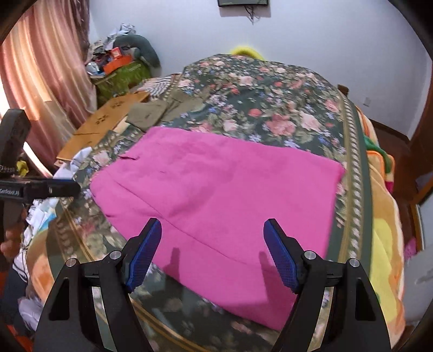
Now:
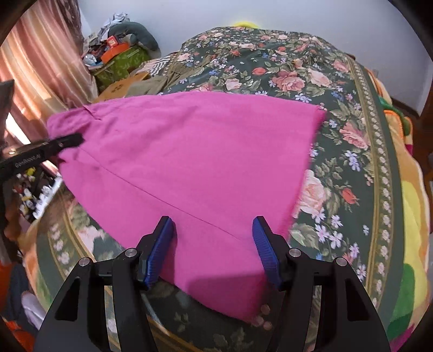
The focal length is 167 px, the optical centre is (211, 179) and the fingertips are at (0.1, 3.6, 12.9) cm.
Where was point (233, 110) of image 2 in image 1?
[230, 155]
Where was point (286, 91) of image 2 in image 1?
[278, 136]
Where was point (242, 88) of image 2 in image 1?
[238, 130]
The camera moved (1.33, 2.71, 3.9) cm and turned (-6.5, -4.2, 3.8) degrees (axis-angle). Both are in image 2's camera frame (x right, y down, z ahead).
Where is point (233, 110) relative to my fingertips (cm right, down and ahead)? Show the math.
In image 1: (230, 155)
Lens distortion: too large to triangulate
Depth by eye: about 19.8 cm
Right of the camera: about 2.8 cm
Down from the camera: about -8.8 cm
Offset = (right, down, depth) - fingertips = (2.8, -8.8, 19.8) - (0.1, 3.6, 12.9) = (2.7, -12.4, 6.9) cm
Between the fingers? no
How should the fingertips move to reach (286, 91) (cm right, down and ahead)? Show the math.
In image 1: (278, 136)
Lens distortion: too large to triangulate
Depth by eye: about 24.3 cm
Right of the camera: about 13.1 cm
Down from the camera: about -15.4 cm
Offset = (right, down, depth) - fingertips = (13.1, -15.4, 24.3) - (0.1, 3.6, 12.9) = (13.0, -19.0, 11.4) cm
Between the fingers? no
